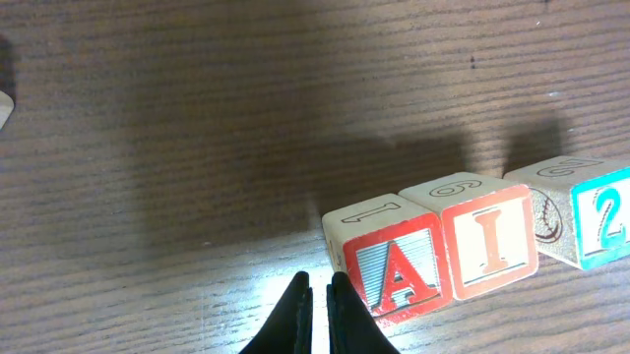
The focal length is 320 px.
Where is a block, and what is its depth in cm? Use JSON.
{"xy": [479, 203], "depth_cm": 9.3}
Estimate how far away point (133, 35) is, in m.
0.098
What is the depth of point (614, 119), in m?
0.135
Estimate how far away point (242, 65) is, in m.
0.105
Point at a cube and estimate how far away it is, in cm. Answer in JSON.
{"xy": [384, 231], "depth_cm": 8.9}
